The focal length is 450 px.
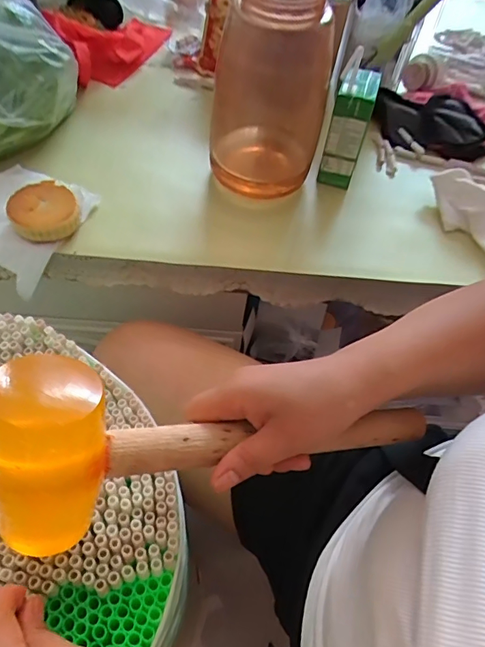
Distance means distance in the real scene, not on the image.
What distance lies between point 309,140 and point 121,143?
24.3 centimetres

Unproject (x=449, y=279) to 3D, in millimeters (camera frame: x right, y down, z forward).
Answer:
(229, -47, 521)

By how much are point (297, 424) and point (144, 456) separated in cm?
9.6

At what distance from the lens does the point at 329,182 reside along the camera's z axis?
607 millimetres

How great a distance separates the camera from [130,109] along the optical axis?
2.250 ft

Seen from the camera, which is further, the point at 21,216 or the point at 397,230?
the point at 397,230

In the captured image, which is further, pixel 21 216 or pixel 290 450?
pixel 21 216

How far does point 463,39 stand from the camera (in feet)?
3.081

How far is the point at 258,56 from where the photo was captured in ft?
1.436

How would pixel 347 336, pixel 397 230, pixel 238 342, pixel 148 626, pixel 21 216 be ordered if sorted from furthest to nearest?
pixel 347 336, pixel 238 342, pixel 397 230, pixel 21 216, pixel 148 626

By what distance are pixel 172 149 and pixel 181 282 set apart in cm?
19.9

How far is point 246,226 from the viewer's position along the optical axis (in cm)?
54.0

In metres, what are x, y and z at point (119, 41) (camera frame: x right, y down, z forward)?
(-0.183, -0.411, 0.701)

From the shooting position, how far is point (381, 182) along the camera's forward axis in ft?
2.059

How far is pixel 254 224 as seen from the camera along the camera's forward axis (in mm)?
544

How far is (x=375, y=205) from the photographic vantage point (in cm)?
59.8

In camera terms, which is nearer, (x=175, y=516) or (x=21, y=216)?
(x=175, y=516)

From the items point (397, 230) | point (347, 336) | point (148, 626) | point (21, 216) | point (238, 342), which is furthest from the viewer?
point (347, 336)

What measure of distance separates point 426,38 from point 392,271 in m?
0.506

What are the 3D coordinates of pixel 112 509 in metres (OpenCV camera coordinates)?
(-0.091, 0.130, 0.299)

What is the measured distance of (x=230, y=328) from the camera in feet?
2.151

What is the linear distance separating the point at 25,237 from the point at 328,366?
1.187 feet

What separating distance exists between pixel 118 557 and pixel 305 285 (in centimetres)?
35.1
